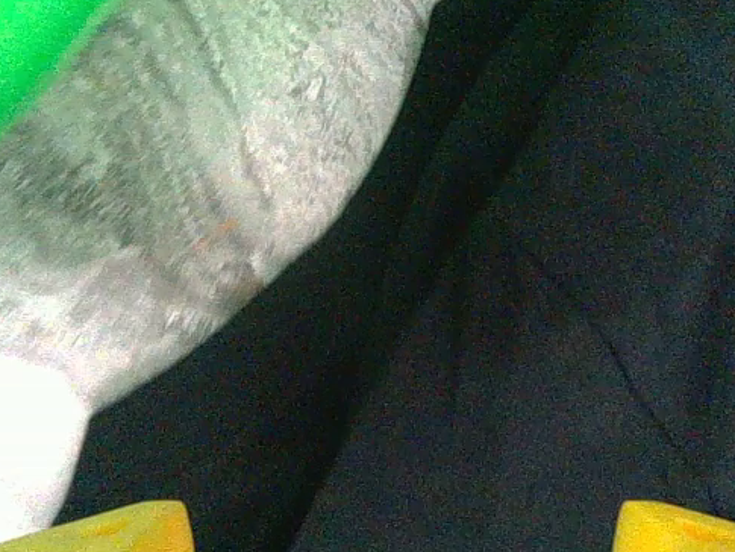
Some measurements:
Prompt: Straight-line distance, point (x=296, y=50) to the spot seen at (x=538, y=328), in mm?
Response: 90 mm

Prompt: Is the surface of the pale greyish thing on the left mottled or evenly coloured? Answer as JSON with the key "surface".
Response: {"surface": "mottled"}

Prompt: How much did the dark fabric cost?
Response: The photo can't tell us what the dark fabric cost.

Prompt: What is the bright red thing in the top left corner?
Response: The bright thing in the top left corner is green, not red.

